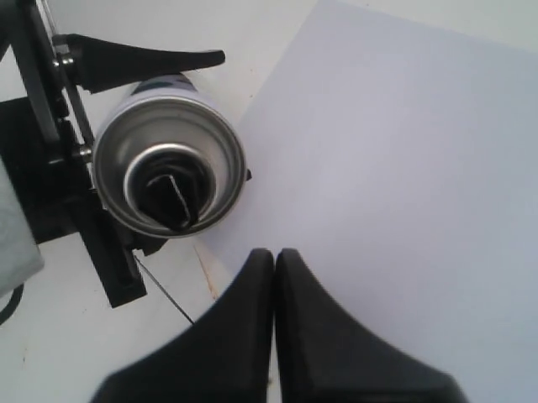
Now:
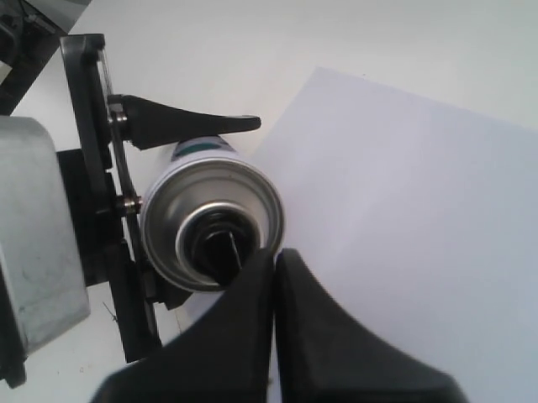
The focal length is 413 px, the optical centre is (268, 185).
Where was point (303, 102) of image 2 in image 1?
[316, 46]
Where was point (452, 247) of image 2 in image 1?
[465, 177]
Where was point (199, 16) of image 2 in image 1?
out of view
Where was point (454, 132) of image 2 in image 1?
[466, 70]
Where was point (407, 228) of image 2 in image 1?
[422, 163]
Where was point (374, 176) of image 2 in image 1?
[390, 116]
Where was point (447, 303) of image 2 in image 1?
[460, 226]
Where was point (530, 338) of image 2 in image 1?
[535, 251]
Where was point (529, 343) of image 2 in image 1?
[534, 256]
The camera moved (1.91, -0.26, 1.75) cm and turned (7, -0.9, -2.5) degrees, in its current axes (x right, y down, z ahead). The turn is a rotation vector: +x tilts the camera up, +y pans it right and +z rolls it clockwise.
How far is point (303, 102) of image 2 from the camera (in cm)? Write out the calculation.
Match in image 1: (316, 46)
Lens distortion: small
Corrected for the turn = (316, 46) rotated by (-7, 0.9, 2.5) degrees = (326, 102)
Shift in x = 326 - 303 = 23 px
Pixels from centre = 326 - 268 = 58 px
Depth = (focal length · move right - pixels from centre · move ahead) / shift = (413 · 1.91 - 58 · 1.75) / 23 = (788.83 - 101.5) / 23 = 687.33 / 23 = 29.9 cm
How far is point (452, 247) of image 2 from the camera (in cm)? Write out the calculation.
Match in image 1: (465, 177)
Lens distortion: small
Corrected for the turn = (465, 177) rotated by (-7, 0.9, 2.5) degrees = (473, 237)
Shift in x = 473 - 452 = 21 px
Pixels from centre = 473 - 268 = 205 px
Depth = (focal length · move right - pixels from centre · move ahead) / shift = (413 · 1.91 - 205 · 1.75) / 21 = (788.83 - 358.75) / 21 = 430.08 / 21 = 20.5 cm
